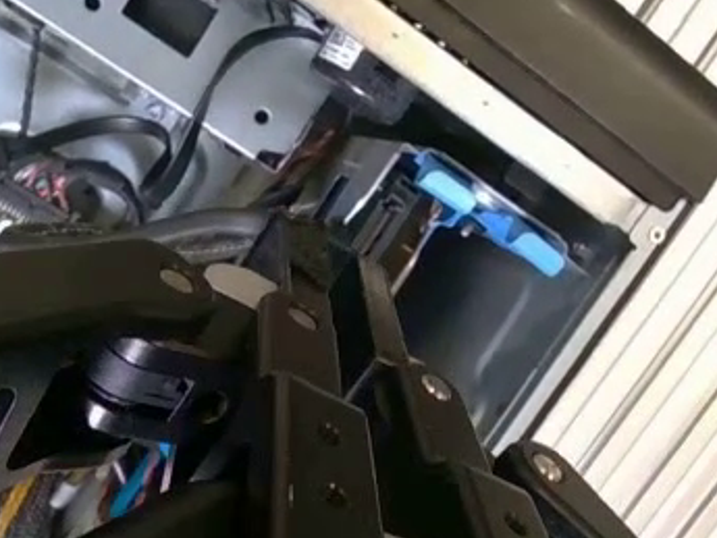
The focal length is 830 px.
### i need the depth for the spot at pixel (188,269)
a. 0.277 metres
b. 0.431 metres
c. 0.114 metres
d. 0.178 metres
c.

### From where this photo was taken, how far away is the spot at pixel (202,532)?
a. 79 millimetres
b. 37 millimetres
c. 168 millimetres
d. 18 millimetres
a.

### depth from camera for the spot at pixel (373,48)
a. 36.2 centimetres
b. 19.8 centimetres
b.

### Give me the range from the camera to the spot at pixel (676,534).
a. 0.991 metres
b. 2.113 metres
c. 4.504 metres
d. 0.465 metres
d.

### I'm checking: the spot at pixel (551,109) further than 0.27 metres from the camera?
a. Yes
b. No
b.

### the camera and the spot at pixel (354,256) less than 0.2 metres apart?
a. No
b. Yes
b.

